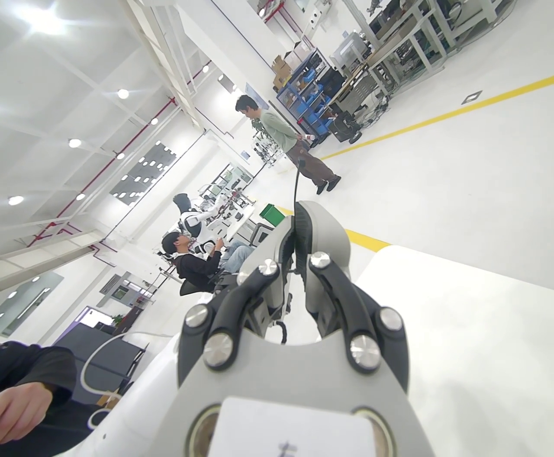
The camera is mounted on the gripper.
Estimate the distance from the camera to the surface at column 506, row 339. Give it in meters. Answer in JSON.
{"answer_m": 0.26}
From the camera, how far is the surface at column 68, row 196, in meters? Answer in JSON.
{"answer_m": 5.14}
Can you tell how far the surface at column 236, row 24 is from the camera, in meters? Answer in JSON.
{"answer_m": 4.07}
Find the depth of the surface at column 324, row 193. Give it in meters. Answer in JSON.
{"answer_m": 2.81}
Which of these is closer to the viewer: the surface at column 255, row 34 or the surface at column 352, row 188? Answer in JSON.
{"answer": "surface at column 352, row 188"}
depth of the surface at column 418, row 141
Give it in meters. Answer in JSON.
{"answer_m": 1.93}
